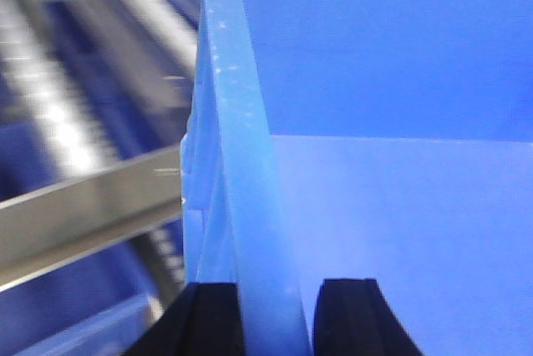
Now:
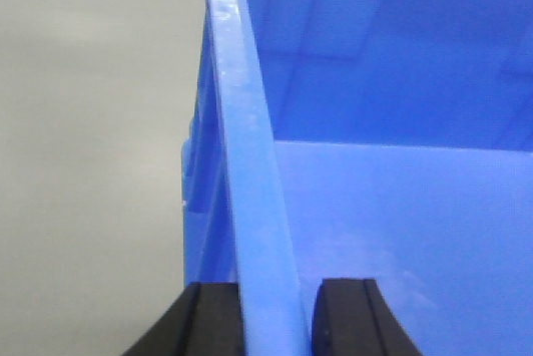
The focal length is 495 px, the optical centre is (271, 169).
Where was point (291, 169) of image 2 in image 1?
[293, 174]
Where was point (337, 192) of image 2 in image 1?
[341, 196]
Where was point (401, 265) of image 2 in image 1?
[408, 273]
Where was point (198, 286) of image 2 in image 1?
on the gripper
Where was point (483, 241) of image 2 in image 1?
[492, 246]
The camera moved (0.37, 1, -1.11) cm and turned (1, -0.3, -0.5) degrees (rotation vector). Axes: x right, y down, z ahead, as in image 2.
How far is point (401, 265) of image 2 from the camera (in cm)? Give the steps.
Same point in image 1: (408, 273)
Lens distortion: small
Without the rotation = (408, 273) rotated by (-1, 0.3, 0.5) degrees = (410, 283)
Shift in y = 283 − 265 = 18 px
Pixels from centre = 283 − 169 = 114 px
Depth = (focal length × move down − pixels from centre × move ahead) / shift = (495 × 1 − 114 × (-1.11)) / 18 = (495 − (-126.54)) / 18 = 621.54 / 18 = 34.5 cm
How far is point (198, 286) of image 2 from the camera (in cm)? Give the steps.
Same point in image 1: it moves with the camera, so can't triangulate
Estimated depth ≈ 10.8 cm
